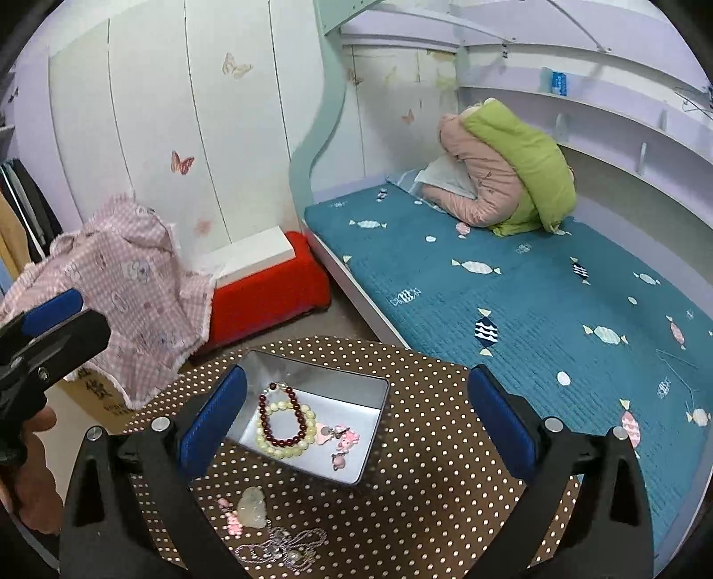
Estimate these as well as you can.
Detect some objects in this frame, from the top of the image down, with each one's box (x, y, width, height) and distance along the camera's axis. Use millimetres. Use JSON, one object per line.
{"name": "green blanket", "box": [461, 99, 115, 137], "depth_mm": 831}
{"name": "pink quilt", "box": [422, 114, 103, 113], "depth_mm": 912}
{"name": "white box", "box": [189, 227, 106, 61], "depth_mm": 1180}
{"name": "red stool", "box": [198, 231, 133, 122], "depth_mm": 1201}
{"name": "gray metal tray", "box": [227, 350, 162, 135], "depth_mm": 261}
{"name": "dark red bead bracelet", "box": [258, 382, 49, 66], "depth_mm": 243}
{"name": "pink keychain charm", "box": [337, 428, 23, 23], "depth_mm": 237}

